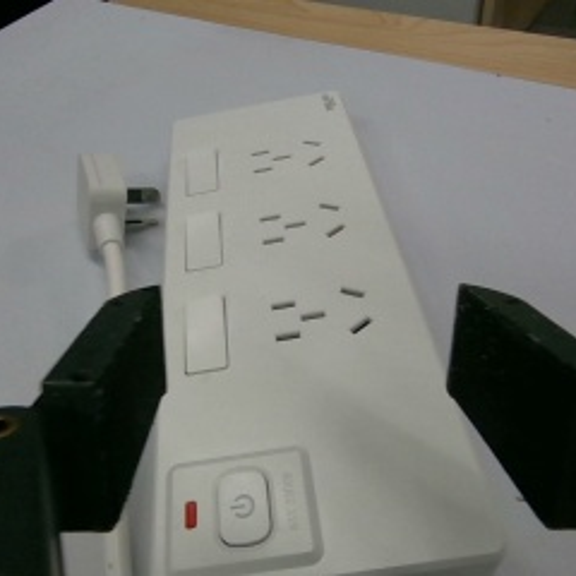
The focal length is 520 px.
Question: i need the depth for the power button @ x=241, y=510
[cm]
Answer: Estimated at 13.1 centimetres.

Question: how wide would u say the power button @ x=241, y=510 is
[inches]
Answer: 0.5 inches or so.

